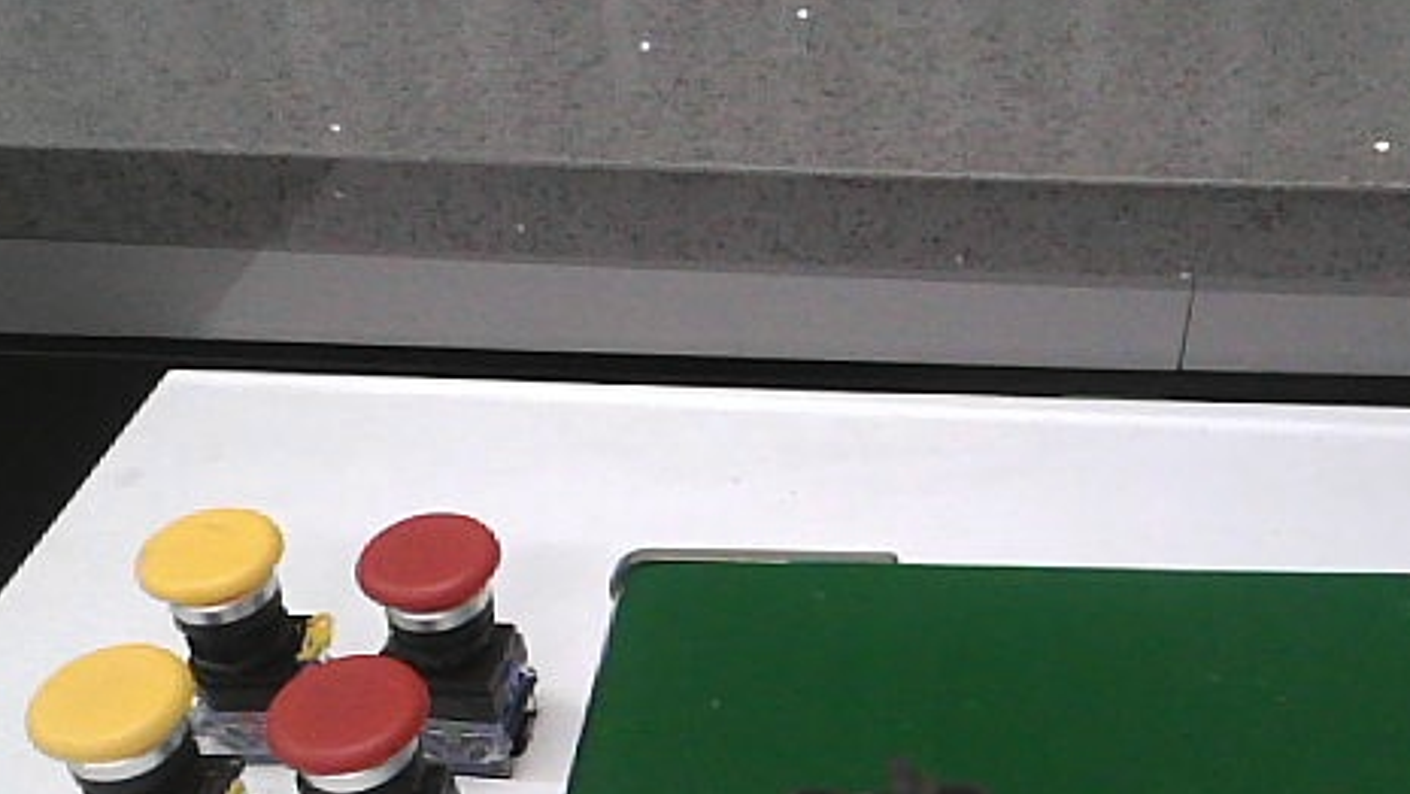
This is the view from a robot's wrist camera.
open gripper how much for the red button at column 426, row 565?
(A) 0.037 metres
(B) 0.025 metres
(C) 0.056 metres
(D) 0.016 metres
A
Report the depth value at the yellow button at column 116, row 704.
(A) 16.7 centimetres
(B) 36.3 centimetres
B
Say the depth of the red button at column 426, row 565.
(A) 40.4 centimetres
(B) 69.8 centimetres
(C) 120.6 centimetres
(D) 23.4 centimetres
A
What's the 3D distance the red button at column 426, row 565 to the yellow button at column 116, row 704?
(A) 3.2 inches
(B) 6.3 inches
A
